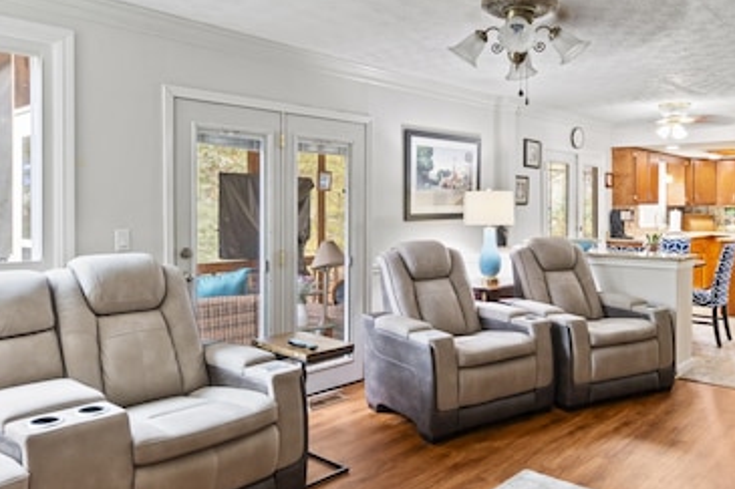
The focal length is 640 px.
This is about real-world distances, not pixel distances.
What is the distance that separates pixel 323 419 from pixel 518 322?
4.48ft

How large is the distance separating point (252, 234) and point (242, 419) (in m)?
1.69

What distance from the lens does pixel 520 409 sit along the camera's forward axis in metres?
3.79

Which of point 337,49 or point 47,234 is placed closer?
point 47,234

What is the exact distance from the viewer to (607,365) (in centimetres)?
399

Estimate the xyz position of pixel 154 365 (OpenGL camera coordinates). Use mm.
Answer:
(-953, -551, -3063)

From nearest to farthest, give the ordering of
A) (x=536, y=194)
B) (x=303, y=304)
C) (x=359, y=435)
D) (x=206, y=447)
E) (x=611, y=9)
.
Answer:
1. (x=206, y=447)
2. (x=611, y=9)
3. (x=359, y=435)
4. (x=303, y=304)
5. (x=536, y=194)

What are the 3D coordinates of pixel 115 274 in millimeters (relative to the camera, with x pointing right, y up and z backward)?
(-1135, -138, -3110)

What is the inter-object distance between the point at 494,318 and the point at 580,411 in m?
0.80

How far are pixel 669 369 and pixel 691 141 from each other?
3510mm

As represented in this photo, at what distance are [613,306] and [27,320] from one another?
3.61 meters

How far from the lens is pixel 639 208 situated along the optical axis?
8.31 metres

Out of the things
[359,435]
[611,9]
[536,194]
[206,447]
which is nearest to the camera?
[206,447]

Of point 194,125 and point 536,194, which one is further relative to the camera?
point 536,194

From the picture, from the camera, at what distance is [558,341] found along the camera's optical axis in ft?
13.1

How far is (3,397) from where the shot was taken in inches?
99.9

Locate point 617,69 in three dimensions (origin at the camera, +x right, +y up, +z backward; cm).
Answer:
(184, 129, -447)

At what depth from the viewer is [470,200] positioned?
530cm

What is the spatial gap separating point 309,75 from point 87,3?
1442mm

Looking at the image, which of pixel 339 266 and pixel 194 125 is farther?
pixel 339 266

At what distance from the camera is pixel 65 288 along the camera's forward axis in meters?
3.02

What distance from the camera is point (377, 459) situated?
3.35 meters

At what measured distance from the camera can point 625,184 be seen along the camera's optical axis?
7468 mm
